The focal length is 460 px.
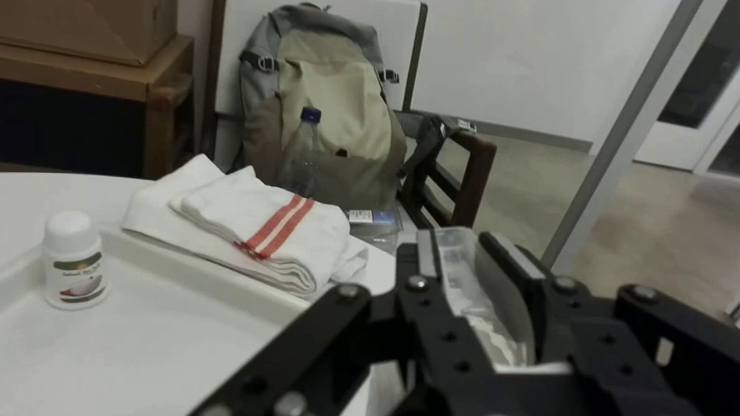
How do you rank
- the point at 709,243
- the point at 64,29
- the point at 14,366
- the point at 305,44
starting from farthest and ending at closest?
1. the point at 709,243
2. the point at 305,44
3. the point at 64,29
4. the point at 14,366

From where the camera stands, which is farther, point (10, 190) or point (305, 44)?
point (305, 44)

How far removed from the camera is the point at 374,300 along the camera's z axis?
0.127m

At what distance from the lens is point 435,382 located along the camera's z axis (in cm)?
8.6

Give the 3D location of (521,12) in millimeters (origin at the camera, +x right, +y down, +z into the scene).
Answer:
(390, -506, 1181)

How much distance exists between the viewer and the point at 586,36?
1261 mm

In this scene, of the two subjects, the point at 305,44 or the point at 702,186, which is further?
the point at 702,186

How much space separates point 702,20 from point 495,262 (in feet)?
4.309

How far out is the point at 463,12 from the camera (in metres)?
1.137

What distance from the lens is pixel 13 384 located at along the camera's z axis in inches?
12.08

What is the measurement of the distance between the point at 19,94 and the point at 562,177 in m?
1.377

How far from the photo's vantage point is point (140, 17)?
0.717 metres

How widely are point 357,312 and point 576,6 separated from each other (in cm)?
135.2

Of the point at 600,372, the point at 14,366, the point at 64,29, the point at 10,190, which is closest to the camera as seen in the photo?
the point at 600,372

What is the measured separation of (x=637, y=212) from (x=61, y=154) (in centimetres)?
302.2

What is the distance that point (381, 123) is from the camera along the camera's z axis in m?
0.835

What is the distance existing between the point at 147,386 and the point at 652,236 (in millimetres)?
2891

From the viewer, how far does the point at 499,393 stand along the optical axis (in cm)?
7.9

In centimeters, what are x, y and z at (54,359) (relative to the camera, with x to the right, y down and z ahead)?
(-22.4, 10.8, 32.8)

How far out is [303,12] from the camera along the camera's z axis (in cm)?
88.1

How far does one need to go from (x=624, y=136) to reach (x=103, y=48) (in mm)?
1245

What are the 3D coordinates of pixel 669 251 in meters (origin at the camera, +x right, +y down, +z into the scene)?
(1.628, 0.238, 2.474)

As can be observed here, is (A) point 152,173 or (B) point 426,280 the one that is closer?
(B) point 426,280
